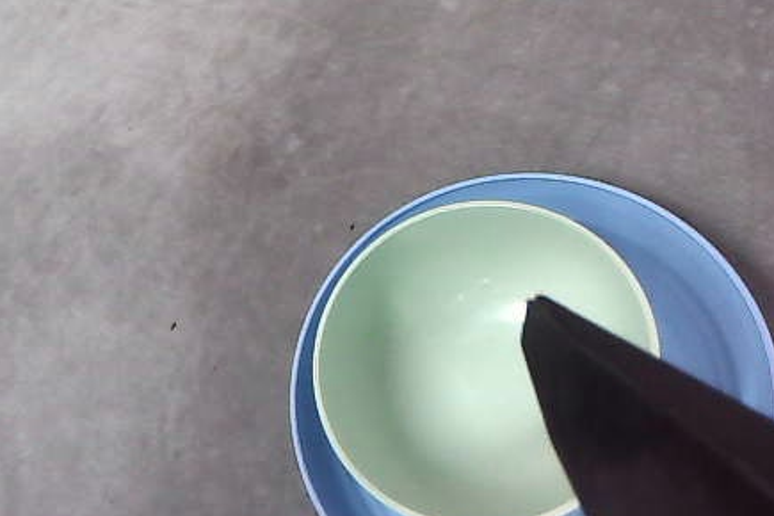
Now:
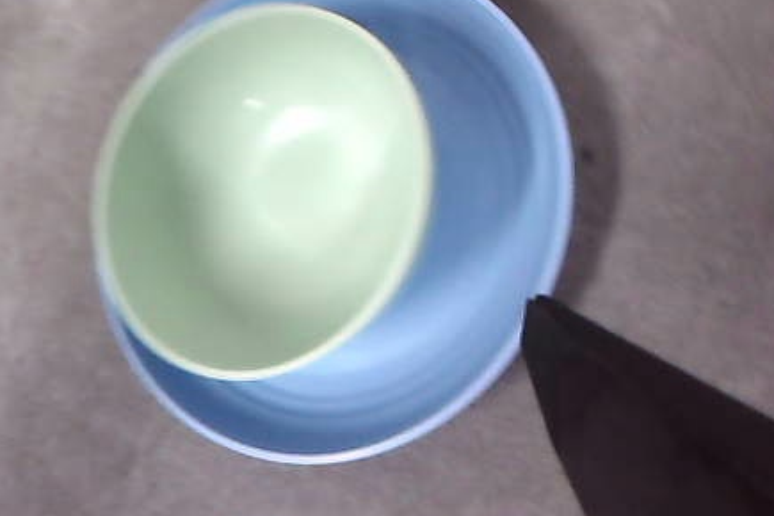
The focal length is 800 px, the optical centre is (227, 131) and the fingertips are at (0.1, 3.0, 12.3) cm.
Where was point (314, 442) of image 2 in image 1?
out of view
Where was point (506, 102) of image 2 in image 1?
[719, 351]
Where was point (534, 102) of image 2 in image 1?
[750, 359]
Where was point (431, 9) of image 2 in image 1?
[658, 248]
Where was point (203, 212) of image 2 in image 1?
[401, 364]
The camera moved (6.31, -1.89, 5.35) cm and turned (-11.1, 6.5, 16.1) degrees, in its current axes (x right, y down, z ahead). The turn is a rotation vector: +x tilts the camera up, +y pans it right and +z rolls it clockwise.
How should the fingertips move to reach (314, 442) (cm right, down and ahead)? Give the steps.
Match in image 1: out of view, so can't triangulate
Depth ≈ 29.4 cm
Right of the camera = (x - centre x) × depth / focal length = (314 - 227) × 29.4 / 800 = 3.2 cm
Down from the camera = (y - centre y) × depth / focal length = (442 - 131) × 29.4 / 800 = 11.4 cm
Offset = (right, down, depth) - fingertips = (3.2, 11.4, 29.4) - (0.1, 3.0, 12.3) = (3.1, 8.4, 17.1) cm
If I closed now, would that point be between the fingertips? no
